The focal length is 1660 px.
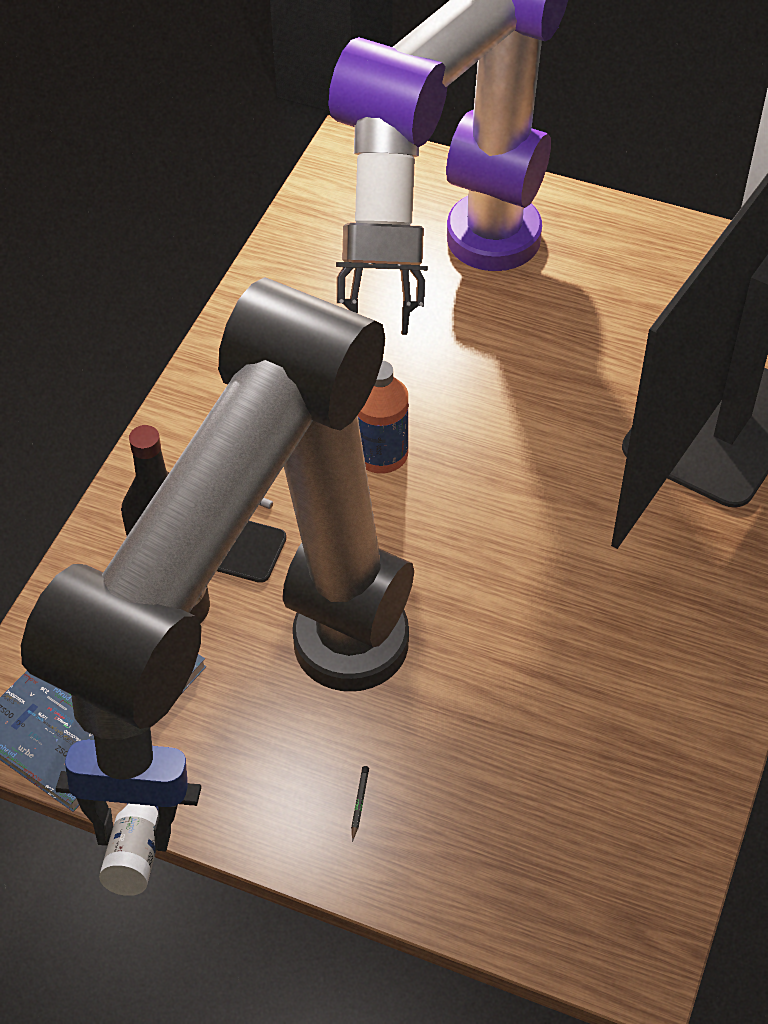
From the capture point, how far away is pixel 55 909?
2634 mm

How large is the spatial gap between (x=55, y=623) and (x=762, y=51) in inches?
122.22

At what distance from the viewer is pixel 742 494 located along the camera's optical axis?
1959mm

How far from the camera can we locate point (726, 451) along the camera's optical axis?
78.69 inches

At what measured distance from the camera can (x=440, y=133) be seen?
3749 mm

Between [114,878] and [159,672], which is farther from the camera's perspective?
[114,878]

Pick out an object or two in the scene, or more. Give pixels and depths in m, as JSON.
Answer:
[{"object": "monitor", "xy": [706, 379], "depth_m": 1.842}, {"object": "pencil", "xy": [359, 801], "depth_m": 1.724}]

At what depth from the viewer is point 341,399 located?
1.364m

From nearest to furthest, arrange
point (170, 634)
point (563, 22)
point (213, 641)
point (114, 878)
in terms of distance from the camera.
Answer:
point (170, 634) < point (114, 878) < point (213, 641) < point (563, 22)

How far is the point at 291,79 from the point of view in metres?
3.764

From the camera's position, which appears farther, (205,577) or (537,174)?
(537,174)

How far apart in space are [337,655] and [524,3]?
773 millimetres

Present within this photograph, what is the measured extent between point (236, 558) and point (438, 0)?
2517 millimetres

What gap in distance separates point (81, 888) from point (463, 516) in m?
1.087

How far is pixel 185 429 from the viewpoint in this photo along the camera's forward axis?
6.689 ft

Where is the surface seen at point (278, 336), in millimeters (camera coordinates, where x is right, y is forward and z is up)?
(-86, 1348, 143)

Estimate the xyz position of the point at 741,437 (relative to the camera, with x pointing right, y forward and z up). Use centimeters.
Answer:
(43.4, 201.2, 9.0)

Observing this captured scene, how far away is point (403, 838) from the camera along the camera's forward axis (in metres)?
1.707
